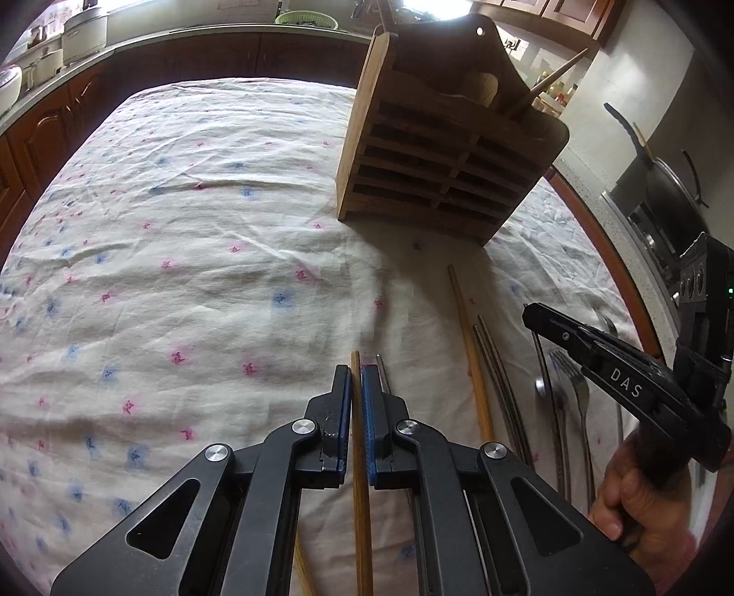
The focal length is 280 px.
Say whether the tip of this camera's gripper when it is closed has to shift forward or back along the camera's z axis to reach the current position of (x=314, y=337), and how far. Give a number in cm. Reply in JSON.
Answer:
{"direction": "forward", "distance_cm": 2.1}

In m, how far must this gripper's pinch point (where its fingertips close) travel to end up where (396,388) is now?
0.03

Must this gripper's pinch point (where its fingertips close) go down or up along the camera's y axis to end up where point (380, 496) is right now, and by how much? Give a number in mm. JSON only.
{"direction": "down", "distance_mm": 62}

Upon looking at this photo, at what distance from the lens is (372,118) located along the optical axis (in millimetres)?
138

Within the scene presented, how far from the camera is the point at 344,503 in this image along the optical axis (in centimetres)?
11.0

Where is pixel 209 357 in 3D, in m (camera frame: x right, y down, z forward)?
(-0.073, 0.029, 0.129)

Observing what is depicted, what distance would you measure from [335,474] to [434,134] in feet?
0.58

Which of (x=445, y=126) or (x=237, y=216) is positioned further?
(x=237, y=216)

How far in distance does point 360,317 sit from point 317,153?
0.18m

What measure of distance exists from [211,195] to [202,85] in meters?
0.31

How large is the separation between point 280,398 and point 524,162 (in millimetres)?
220

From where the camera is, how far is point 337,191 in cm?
21.9

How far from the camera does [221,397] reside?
0.398 ft

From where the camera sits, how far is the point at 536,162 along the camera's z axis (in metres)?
0.16

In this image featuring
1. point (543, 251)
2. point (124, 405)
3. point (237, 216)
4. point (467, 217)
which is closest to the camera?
point (124, 405)

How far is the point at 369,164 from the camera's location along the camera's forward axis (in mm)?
168

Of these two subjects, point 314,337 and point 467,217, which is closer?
point 314,337

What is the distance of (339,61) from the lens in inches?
35.30

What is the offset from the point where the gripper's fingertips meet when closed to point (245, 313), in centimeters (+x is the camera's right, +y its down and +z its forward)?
(-5.9, -2.8, 1.7)

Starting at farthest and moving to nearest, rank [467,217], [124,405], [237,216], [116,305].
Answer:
[467,217] > [237,216] > [116,305] > [124,405]

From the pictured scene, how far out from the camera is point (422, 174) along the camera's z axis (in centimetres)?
17.5

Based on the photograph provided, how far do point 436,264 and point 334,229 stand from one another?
8.0cm

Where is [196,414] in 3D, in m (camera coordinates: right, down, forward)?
(-0.075, 0.054, 0.113)

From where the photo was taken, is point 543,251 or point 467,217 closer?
point 467,217

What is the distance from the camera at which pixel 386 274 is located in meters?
0.19

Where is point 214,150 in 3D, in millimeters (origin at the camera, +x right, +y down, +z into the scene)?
(-130, -142, 217)

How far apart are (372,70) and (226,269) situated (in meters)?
0.15
